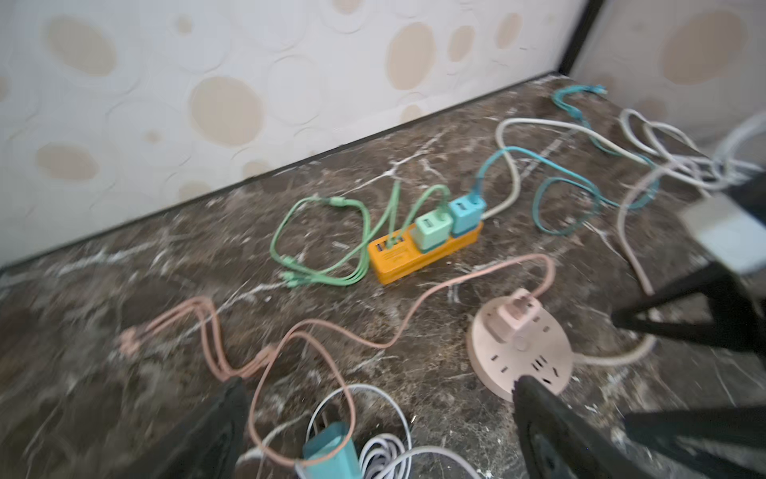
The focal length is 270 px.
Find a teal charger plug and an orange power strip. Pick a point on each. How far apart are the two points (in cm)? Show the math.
Teal charger plug: pixel (466, 208), depth ≈ 32.3 cm
Orange power strip: pixel (397, 262), depth ≈ 34.2 cm
Offset in the image plane ≈ 10.3 cm
Depth offset = 34.2 - 32.3 = 1.9 cm
Distance = √(offset in the image plane² + depth offset²) = √(10.3² + 1.9²) = 10.5 cm
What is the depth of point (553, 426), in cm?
7.2
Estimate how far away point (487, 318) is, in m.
0.298
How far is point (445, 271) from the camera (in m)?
0.366
